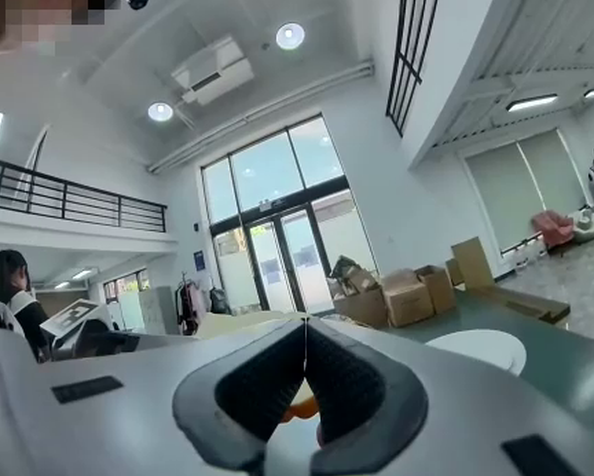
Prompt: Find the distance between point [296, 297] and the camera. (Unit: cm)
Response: Roughly 437.4 centimeters from the viewpoint.

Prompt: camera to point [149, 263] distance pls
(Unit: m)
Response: About 5.279 meters from the camera.

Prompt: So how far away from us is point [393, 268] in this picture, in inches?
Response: It's 142.8 inches away.

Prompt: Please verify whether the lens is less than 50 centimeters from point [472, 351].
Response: Nope.

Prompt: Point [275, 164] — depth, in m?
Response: Roughly 4.649 meters.

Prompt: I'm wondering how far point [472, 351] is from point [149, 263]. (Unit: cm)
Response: About 675.4 centimeters apart.

